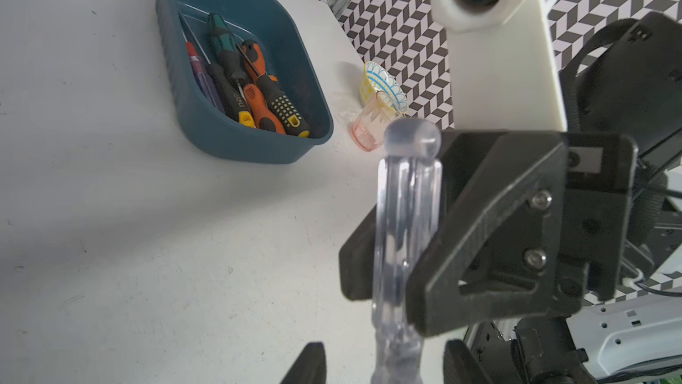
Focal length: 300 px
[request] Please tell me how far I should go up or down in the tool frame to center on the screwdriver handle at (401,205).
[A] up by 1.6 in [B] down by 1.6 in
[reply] A
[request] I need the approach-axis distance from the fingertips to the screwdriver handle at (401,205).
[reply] 0.5 in
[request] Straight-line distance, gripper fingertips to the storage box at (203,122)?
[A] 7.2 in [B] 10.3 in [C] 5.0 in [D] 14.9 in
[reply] B
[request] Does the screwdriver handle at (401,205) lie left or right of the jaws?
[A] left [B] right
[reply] B
